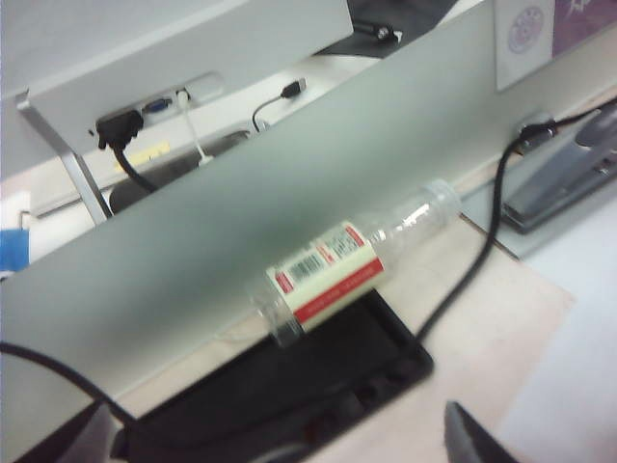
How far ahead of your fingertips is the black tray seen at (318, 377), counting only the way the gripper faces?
approximately 18.4 cm

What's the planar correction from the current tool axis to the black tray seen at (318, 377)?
0.9 cm right and 18.9 cm down

